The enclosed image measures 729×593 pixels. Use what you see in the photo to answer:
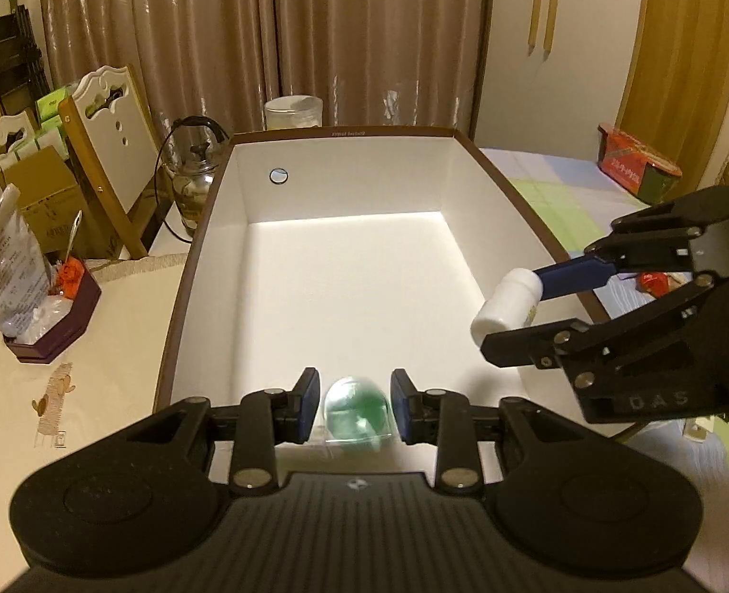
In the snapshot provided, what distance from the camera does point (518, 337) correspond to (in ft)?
0.477

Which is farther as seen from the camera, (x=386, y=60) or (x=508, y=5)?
(x=386, y=60)

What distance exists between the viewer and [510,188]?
11.00 inches

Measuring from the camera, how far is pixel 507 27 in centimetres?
91.1

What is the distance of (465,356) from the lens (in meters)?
0.294

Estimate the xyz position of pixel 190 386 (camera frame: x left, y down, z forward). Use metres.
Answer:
(0.093, 0.049, 0.170)

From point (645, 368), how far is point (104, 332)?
837mm

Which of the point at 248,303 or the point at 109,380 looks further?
the point at 109,380

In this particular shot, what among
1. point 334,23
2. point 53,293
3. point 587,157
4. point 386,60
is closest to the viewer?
point 53,293

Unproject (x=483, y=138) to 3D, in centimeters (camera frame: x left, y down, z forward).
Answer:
(-50.2, -66.0, 132.4)

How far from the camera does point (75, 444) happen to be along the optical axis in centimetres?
43.6

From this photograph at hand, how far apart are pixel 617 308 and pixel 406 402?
363 millimetres

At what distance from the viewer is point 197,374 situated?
0.184 metres

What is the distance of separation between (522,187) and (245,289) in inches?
17.17

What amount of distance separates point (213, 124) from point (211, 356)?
75.9 cm

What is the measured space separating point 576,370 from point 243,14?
145.2cm

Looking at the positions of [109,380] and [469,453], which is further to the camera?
[109,380]

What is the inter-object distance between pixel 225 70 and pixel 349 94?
51.7cm

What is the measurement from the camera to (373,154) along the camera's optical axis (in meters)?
0.358

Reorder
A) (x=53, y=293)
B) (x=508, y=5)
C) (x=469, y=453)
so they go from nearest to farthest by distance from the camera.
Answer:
(x=469, y=453), (x=53, y=293), (x=508, y=5)

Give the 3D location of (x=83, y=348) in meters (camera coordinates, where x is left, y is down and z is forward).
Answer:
(0.602, 0.115, 0.580)

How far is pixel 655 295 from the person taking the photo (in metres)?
0.345

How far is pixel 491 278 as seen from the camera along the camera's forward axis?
0.322 metres
